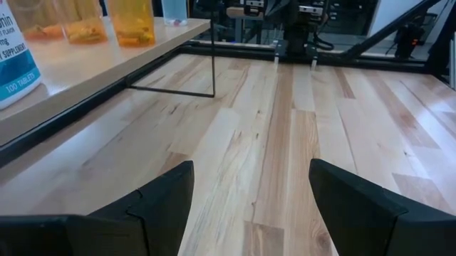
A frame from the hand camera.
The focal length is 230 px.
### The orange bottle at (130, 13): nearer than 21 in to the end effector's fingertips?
yep

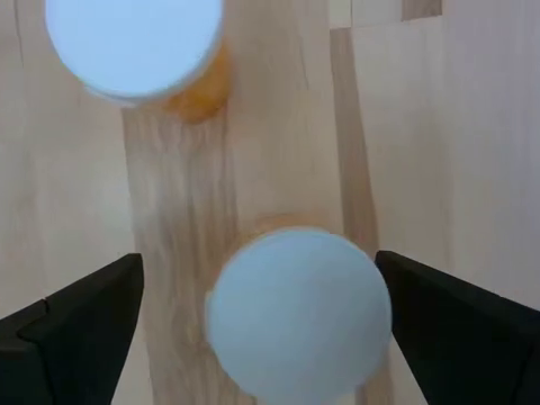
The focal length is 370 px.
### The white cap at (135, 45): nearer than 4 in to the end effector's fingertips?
yep

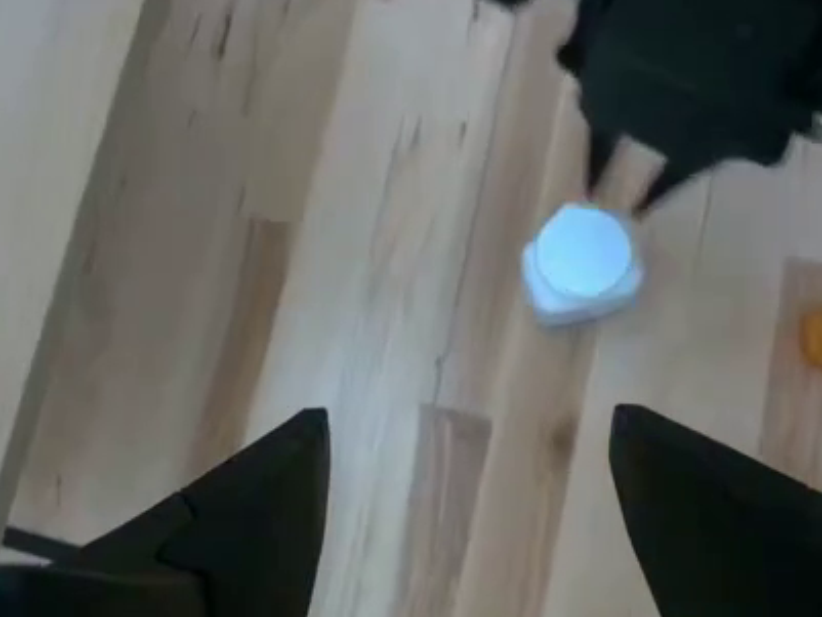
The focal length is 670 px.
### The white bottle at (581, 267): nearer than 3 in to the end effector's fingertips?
nope

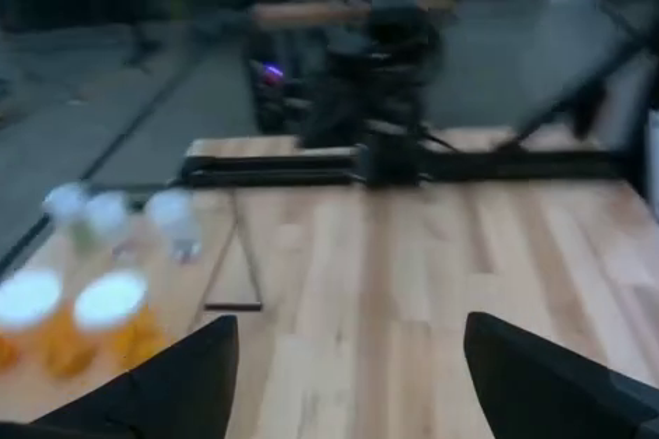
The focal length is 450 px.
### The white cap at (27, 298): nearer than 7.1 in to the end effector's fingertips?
nope

